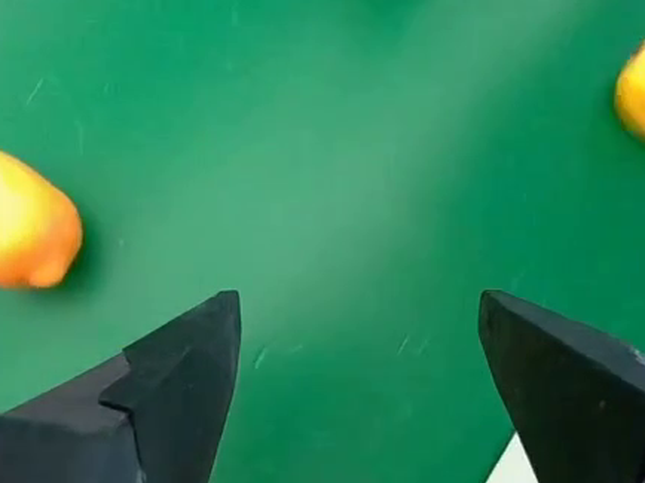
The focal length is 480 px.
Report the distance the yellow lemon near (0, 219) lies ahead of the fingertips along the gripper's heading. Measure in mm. about 85 mm
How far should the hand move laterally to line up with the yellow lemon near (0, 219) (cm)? 13.7 cm to the left
